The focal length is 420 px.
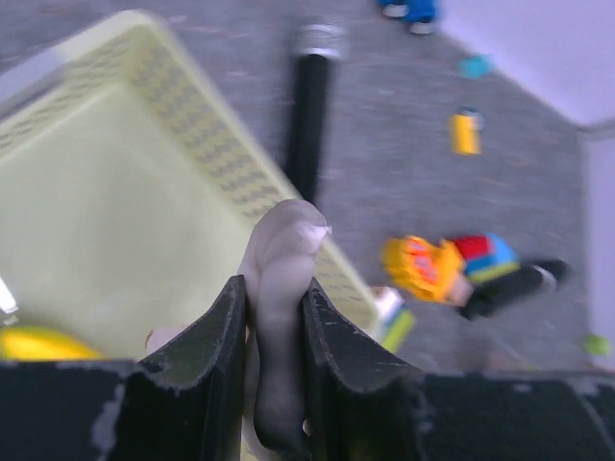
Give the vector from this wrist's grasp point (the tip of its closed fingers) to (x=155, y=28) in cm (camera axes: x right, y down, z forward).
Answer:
(-8.5, -14.7, 10.7)

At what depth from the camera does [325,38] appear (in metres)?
0.393

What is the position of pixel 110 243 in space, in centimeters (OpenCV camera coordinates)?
(-14.8, 1.0, 30.1)

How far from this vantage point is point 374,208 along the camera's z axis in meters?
0.472

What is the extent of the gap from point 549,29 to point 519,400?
0.717 meters

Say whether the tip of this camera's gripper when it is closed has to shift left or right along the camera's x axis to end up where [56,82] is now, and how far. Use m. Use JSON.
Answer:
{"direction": "left", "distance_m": 0.141}

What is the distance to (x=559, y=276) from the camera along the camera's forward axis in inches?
24.70

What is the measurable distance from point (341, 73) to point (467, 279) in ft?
0.944

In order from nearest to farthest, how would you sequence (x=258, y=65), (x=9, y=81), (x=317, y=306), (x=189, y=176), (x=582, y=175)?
(x=317, y=306)
(x=9, y=81)
(x=189, y=176)
(x=258, y=65)
(x=582, y=175)

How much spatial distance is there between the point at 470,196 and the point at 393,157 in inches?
6.07

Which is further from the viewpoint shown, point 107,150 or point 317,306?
point 107,150

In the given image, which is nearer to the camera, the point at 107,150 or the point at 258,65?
the point at 107,150

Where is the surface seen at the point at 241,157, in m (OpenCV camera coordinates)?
(-0.049, -0.053, 0.302)

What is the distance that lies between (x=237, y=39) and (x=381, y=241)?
25.8 cm

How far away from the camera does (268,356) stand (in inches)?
4.47

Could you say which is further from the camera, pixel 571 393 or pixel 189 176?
pixel 189 176

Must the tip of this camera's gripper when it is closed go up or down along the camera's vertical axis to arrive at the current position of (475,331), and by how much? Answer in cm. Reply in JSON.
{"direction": "down", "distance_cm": 11.6}

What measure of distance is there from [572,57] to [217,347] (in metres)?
0.769

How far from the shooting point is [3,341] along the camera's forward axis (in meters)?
0.223

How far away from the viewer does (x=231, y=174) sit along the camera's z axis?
1.066 ft

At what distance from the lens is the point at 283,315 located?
116mm

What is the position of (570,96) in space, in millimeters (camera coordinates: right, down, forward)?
(462, -236, 758)

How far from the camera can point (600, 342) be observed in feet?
2.406

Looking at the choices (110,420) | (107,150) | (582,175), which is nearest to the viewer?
(110,420)

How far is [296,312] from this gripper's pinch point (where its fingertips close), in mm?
33

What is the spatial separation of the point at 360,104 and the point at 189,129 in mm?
231

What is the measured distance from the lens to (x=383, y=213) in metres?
0.481
